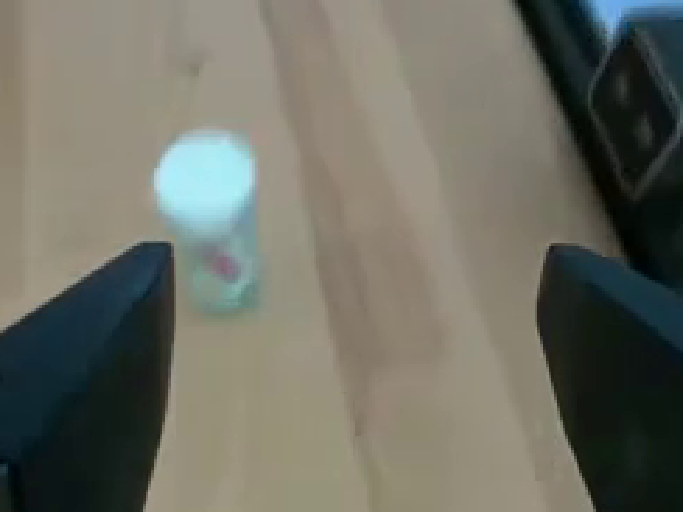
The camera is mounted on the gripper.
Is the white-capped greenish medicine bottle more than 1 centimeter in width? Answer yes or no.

Yes.

